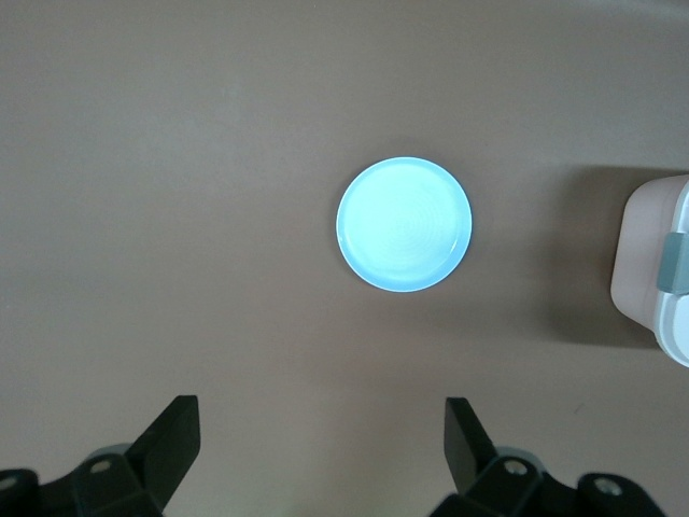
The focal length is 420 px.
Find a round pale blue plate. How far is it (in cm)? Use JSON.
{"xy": [405, 210], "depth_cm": 58.7}
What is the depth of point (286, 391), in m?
0.640
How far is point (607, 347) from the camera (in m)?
0.615
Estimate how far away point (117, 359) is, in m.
0.639
